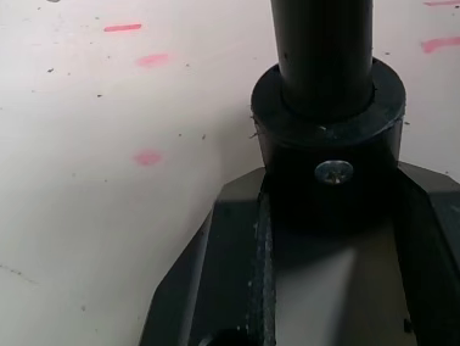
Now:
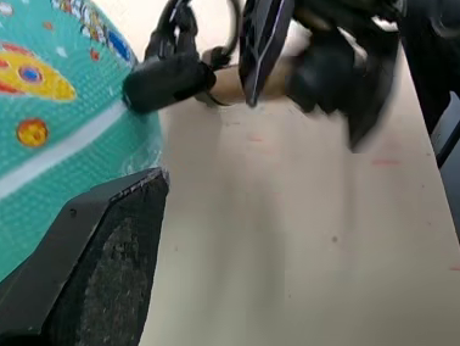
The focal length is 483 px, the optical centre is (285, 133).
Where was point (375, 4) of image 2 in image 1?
out of view
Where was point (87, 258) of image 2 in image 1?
on the gripper
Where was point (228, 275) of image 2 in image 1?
out of view
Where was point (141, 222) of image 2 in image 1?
on the gripper
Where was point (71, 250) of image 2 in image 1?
on the gripper
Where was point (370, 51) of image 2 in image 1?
out of view
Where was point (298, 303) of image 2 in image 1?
out of view
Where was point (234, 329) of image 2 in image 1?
out of view
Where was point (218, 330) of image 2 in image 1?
out of view
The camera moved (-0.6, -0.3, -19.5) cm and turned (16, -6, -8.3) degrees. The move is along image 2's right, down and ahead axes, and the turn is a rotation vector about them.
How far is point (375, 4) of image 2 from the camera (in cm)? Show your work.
In image 1: out of view, so can't triangulate
Depth by eye ~ 24.0 cm
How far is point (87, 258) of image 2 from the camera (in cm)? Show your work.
In image 1: it moves with the camera, so can't triangulate
Depth by eye ~ 6.5 cm
